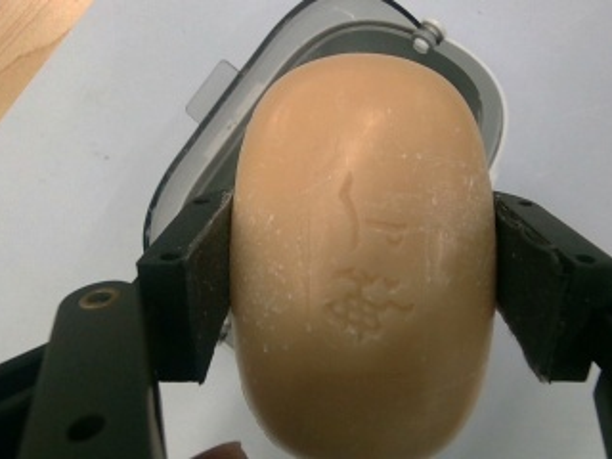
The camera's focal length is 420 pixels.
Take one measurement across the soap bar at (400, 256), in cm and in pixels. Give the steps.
Physical span: about 5.5 cm
Endpoints: (232, 256), (494, 256)
Span in pixels = 494 - 232 = 262 px
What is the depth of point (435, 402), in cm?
8.0
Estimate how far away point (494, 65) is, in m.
0.19
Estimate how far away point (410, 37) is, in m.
0.12
